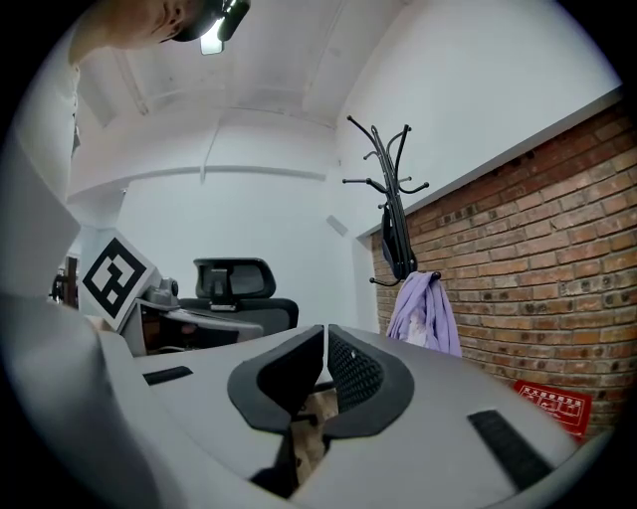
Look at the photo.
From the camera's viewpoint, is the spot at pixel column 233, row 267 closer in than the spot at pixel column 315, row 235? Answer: Yes.
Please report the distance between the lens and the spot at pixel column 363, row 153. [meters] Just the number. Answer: 1.09
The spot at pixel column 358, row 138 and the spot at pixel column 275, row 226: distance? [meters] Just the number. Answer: 1.09
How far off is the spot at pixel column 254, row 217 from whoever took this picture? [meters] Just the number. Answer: 1.21
